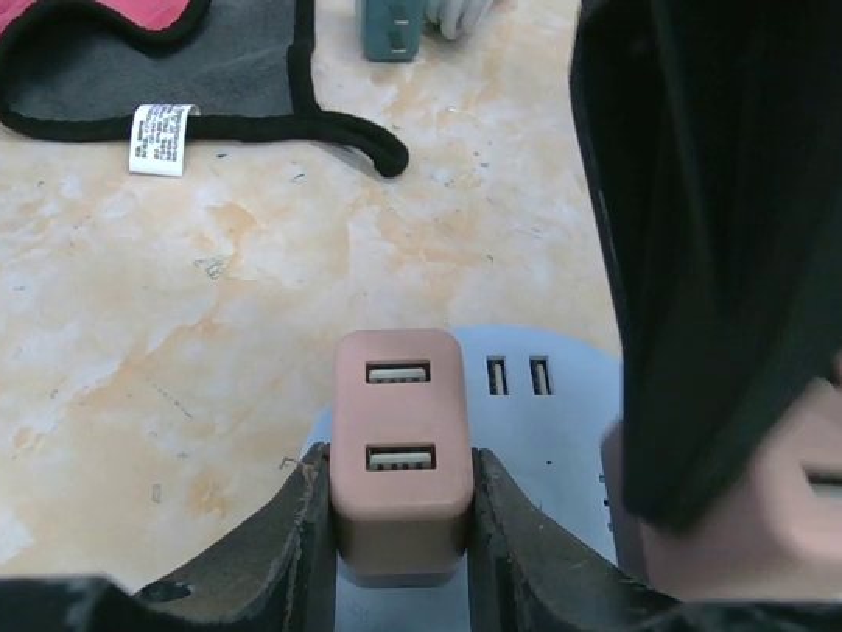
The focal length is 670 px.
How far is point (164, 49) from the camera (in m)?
0.30
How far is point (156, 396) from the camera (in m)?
0.21
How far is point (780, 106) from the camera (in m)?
0.08
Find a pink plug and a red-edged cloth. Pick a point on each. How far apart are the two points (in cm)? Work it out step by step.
Pink plug: pixel (399, 421), depth ≈ 12.3 cm
Red-edged cloth: pixel (185, 55), depth ≈ 30.0 cm
Gap in the image plane ≈ 18.0 cm
Depth gap = 30.0 - 12.3 = 17.7 cm
Total distance = √(gap in the image plane² + depth gap²) = √(18.0² + 17.7²) = 25.2 cm
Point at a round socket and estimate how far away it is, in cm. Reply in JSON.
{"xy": [536, 407], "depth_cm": 18.1}
